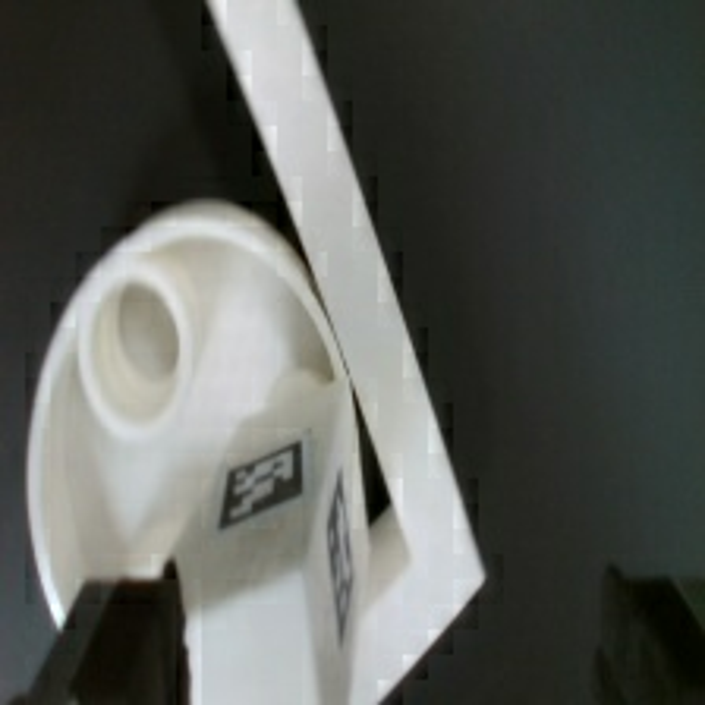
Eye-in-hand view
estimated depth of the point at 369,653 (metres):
0.175
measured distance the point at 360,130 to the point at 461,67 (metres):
0.040
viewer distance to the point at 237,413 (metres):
0.176
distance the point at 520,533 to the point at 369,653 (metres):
0.076
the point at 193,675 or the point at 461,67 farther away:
point at 461,67
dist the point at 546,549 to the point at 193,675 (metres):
0.163
